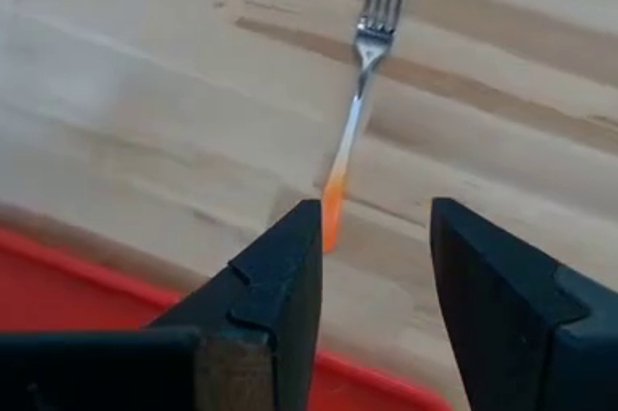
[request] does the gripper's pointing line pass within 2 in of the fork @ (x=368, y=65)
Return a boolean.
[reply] True
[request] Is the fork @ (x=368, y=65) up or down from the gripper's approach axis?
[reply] Down.
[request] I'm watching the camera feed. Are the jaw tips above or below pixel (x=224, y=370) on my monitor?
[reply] Above.
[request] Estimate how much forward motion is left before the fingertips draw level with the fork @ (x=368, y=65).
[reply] Roughly 10.4 in.
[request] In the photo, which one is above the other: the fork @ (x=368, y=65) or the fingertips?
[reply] The fork @ (x=368, y=65).
